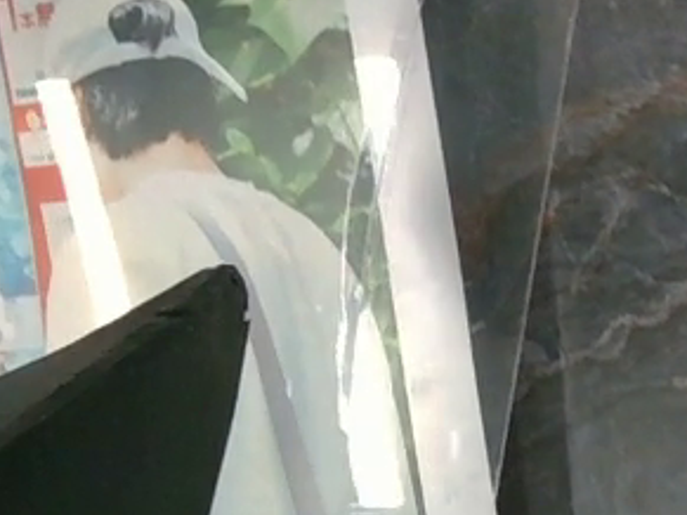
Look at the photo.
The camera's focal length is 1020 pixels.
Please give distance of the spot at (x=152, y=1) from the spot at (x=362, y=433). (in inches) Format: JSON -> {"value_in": 3.6}
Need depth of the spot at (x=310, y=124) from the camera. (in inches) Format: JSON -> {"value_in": 7.4}
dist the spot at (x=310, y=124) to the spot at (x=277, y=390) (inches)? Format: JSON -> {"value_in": 2.1}
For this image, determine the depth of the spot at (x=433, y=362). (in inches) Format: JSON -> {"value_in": 7.4}
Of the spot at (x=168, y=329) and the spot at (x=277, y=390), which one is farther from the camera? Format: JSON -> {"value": "spot at (x=277, y=390)"}
